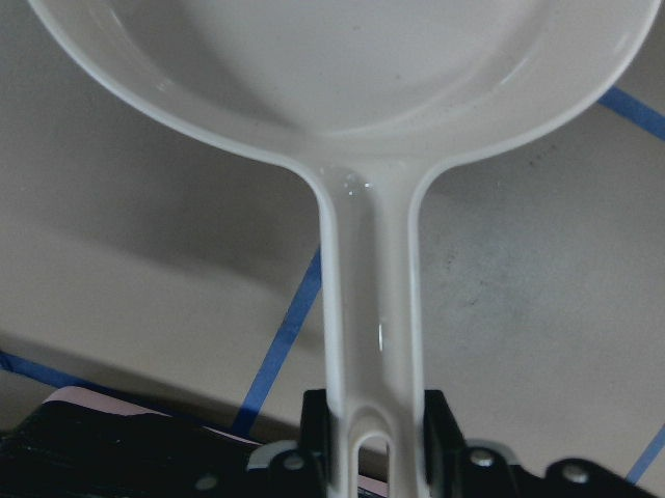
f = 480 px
1. Q: distance between pixel <234, 395> and pixel <636, 36>?
[a] 0.510 metres
[b] 2.463 metres
[c] 1.121 metres
[d] 0.232 metres
d
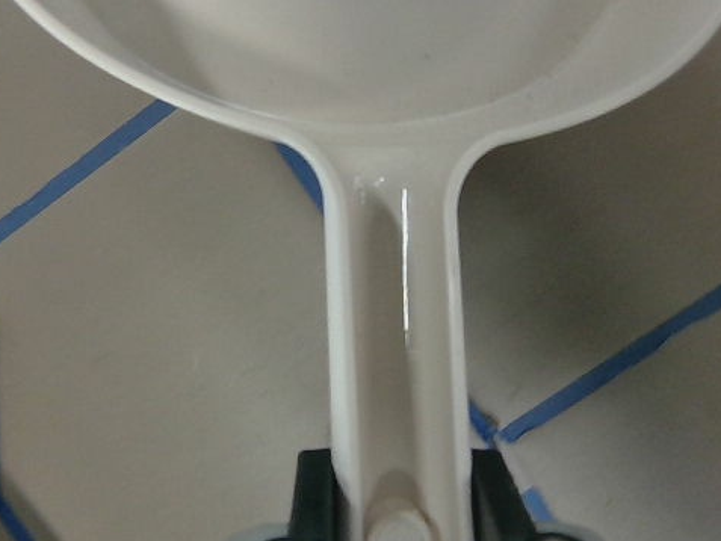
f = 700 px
2. Q: distance between pixel <321, 170> and pixel <606, 50>?
[a] 0.099 metres
[b] 0.054 metres
[c] 0.180 metres
[d] 0.326 metres
a
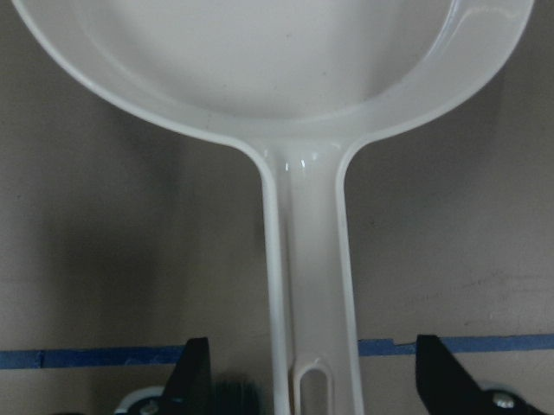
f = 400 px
3. Q: distance between pixel <103, 323> and pixel <409, 199>?
[a] 0.255 metres
[b] 0.177 metres
b
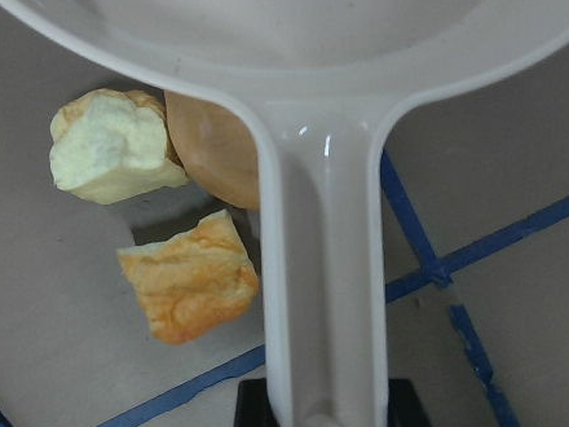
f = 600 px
4. Q: distance between pixel <157, 329> and pixel <422, 202>?
[a] 0.277 metres
[b] 0.147 metres
b
